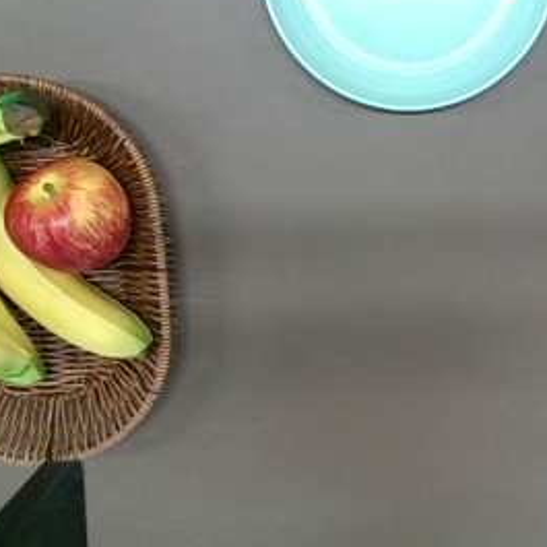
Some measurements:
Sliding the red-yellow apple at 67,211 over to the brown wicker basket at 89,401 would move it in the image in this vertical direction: down.
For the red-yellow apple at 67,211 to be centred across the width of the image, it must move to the right.
